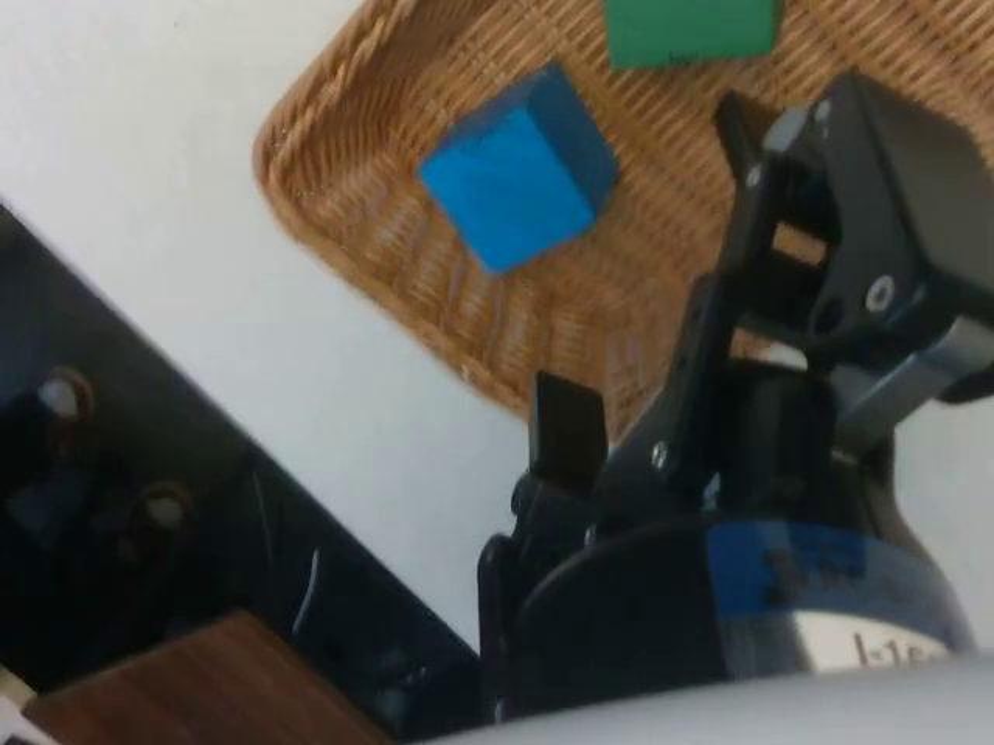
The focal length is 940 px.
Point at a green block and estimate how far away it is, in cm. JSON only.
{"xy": [649, 31], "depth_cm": 28.8}
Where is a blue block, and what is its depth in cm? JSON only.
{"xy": [522, 174], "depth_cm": 33.0}
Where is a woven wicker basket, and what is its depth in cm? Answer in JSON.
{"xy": [587, 314], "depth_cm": 42.4}
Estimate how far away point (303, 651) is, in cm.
76.8
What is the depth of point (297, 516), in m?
1.253
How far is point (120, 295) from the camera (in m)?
0.518
